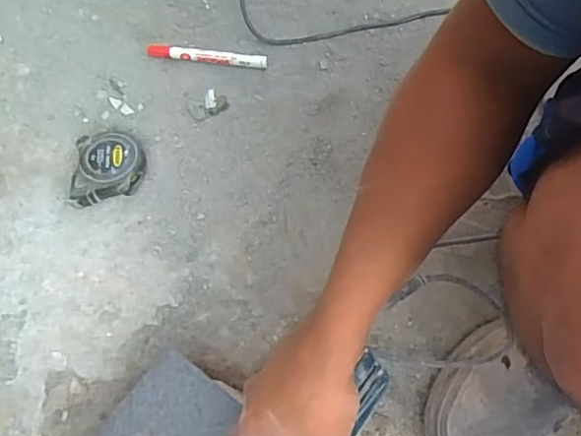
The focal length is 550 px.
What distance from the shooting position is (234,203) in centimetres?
64.5

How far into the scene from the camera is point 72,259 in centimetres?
62.7

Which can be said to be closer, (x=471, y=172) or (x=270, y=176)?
(x=471, y=172)

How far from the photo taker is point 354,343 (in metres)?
0.380

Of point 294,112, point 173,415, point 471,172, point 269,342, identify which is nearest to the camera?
point 471,172

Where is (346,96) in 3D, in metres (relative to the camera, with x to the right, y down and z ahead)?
(0.072, -0.156, 0.691)

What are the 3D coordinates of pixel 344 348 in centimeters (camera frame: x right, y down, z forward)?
(3.8, 8.6, 37.9)

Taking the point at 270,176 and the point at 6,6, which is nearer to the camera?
the point at 270,176

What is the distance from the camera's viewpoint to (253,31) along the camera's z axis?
2.363ft

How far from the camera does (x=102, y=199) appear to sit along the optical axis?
2.069ft

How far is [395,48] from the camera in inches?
27.87

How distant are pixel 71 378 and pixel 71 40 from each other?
410mm

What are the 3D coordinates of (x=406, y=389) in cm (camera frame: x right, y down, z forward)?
(12.5, 17.9, 59.6)

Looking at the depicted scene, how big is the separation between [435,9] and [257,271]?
0.427 metres

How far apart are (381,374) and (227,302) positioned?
22.9 cm

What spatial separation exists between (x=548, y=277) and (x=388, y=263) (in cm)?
16.0

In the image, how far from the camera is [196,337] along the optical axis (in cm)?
61.7

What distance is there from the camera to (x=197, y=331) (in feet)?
2.029

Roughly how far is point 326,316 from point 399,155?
0.393ft

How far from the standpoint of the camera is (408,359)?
1.949 feet

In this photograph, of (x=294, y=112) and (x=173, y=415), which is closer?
(x=173, y=415)

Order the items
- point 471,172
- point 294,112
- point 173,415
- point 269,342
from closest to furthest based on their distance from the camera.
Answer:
1. point 471,172
2. point 173,415
3. point 269,342
4. point 294,112

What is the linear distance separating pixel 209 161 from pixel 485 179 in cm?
39.3
